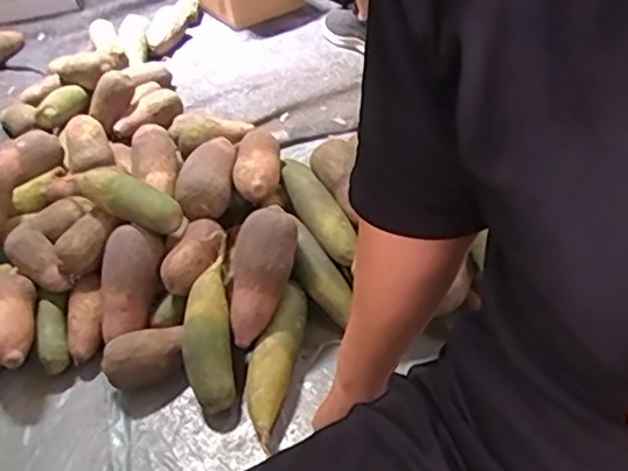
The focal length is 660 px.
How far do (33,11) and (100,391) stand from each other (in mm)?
1487

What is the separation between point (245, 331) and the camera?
2.726 feet

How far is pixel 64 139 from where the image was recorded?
1.16m

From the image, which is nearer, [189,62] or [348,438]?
[348,438]

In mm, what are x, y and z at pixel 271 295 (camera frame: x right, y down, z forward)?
(-54, 77, 838)

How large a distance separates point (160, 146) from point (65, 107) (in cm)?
43.2

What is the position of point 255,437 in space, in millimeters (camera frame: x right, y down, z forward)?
(-71, 243, 787)

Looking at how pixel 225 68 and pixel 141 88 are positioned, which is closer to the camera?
pixel 141 88

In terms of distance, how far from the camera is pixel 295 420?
786 mm

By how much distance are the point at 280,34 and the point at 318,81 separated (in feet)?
0.99

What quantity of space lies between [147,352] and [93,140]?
47.1cm

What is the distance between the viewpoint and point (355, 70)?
1440 millimetres

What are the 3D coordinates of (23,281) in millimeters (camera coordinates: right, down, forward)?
(-403, 64, 911)

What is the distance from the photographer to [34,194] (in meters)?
1.11

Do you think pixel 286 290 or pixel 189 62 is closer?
pixel 286 290

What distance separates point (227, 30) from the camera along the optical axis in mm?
1759

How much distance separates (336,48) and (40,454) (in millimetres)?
1133

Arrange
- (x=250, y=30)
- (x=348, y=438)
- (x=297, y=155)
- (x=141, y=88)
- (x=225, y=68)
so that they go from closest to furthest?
(x=348, y=438), (x=297, y=155), (x=141, y=88), (x=225, y=68), (x=250, y=30)

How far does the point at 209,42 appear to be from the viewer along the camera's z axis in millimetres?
1706

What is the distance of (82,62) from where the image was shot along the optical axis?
143.4cm

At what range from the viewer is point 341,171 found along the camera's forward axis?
0.94m

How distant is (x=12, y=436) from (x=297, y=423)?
365 mm

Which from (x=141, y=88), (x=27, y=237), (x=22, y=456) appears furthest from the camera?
(x=141, y=88)
